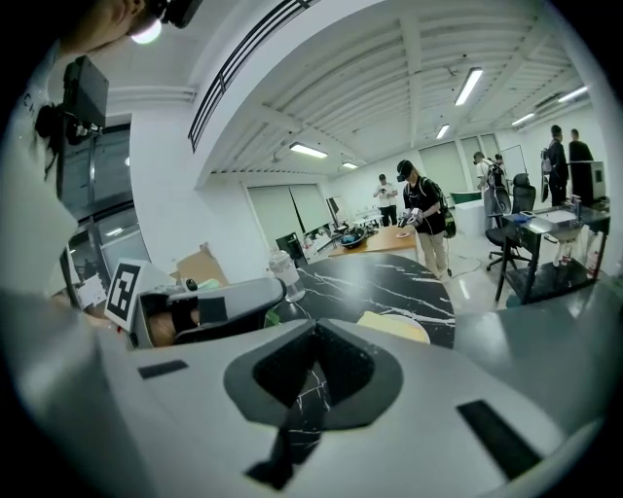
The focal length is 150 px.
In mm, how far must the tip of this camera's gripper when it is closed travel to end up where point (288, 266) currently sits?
386

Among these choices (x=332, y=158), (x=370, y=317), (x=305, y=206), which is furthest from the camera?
(x=305, y=206)

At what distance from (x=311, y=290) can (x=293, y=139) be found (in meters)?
2.86

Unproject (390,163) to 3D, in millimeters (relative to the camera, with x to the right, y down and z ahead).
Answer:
(2880, -3191, 4831)

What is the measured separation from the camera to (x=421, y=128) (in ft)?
9.40

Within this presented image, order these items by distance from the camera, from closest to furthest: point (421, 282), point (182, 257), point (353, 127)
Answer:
point (421, 282), point (182, 257), point (353, 127)

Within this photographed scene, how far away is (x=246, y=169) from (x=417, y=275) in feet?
12.94

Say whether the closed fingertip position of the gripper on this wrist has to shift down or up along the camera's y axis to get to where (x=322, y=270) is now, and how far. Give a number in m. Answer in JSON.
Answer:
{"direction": "down", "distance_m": 0.059}

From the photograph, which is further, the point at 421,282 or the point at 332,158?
the point at 332,158

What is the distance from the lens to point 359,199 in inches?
229.70

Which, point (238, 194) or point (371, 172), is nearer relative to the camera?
point (238, 194)

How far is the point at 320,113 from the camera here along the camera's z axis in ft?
6.42

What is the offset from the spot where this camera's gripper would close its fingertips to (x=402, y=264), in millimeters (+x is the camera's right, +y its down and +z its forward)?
(316, 8, 370)

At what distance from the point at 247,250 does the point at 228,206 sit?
1.08 m

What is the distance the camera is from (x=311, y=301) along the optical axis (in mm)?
471

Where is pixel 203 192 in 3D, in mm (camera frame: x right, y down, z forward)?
(-2291, -1131, 2492)

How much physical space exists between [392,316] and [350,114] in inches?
129.52

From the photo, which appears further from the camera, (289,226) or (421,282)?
(289,226)

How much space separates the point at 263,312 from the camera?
4.34 inches

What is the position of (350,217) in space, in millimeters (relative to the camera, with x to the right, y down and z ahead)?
(1540, -1295, 6226)

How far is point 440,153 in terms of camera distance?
3.79 meters

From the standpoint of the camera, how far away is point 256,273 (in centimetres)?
328.1

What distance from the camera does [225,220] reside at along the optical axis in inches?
112.09

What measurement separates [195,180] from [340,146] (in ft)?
11.68

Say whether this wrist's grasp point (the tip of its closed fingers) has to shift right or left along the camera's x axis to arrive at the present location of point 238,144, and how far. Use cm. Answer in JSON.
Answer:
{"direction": "left", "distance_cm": 132.7}

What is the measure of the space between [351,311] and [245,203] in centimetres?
362.5

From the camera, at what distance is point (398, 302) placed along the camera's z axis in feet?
1.03
